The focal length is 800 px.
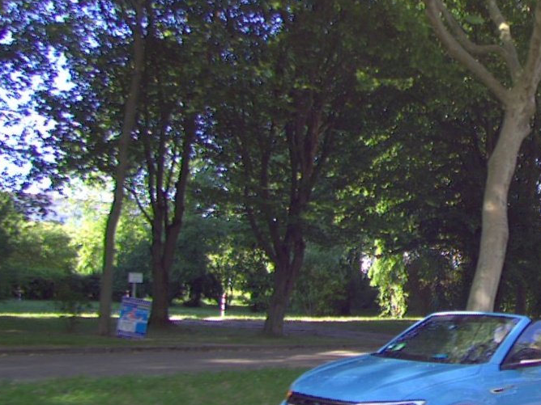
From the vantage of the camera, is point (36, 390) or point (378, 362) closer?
point (378, 362)

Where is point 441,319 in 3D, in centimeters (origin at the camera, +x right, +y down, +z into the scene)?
(165, 107, 753)

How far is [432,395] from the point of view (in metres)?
5.68

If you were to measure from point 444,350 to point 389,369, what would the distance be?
3.11ft

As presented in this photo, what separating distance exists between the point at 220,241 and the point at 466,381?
47.2 metres

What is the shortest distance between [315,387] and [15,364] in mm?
7892

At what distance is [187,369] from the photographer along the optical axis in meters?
11.4

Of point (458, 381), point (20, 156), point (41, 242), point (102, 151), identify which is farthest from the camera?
point (41, 242)

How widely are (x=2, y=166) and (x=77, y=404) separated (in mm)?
18117

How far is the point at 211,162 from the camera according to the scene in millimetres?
18647

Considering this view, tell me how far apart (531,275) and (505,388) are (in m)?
17.5

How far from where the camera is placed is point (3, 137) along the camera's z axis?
83.3 ft

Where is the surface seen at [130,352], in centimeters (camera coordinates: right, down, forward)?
(-252, 267, 1515)

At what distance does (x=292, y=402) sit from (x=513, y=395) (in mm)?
1898

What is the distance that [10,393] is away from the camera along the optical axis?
30.7 feet

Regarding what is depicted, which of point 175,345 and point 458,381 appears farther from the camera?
point 175,345

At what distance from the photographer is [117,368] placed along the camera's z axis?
41.2 feet

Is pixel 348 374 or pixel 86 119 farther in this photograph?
pixel 86 119

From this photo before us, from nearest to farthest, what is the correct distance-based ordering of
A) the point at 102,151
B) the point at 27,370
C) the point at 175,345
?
the point at 27,370
the point at 175,345
the point at 102,151

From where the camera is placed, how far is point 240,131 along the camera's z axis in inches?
785

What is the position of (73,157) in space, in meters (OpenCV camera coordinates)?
(-5.18, -1.10, 23.04)

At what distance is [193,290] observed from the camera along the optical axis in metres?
53.9

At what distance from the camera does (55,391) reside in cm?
965
